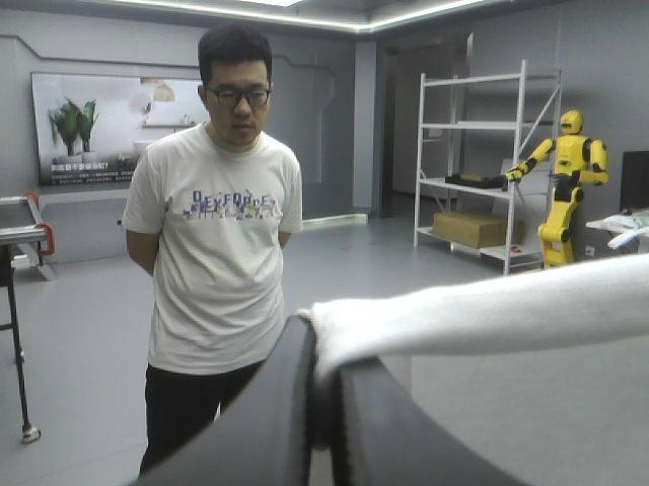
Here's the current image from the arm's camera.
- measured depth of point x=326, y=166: 669.4 cm
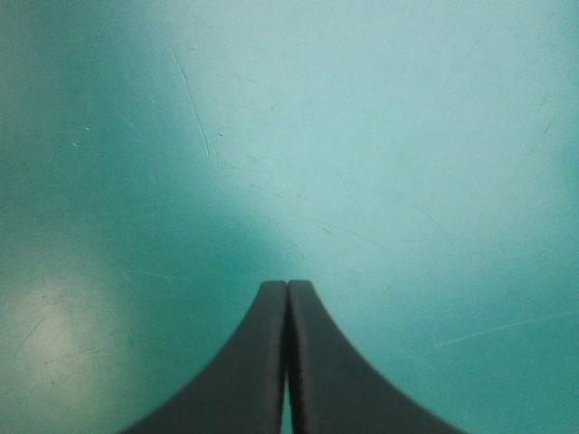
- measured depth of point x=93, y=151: 30.0 cm
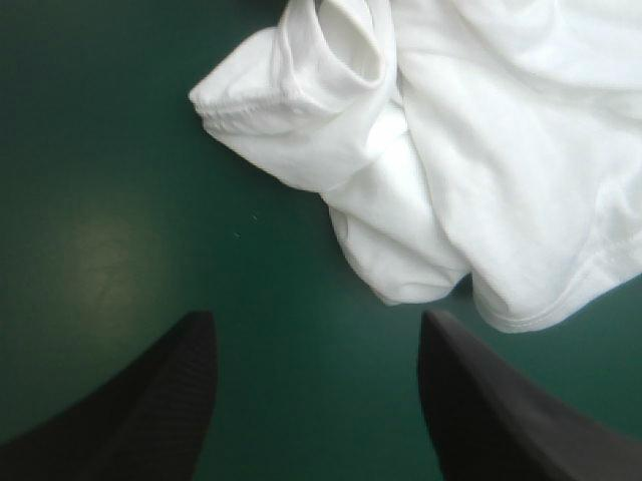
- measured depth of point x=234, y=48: 25.3 cm
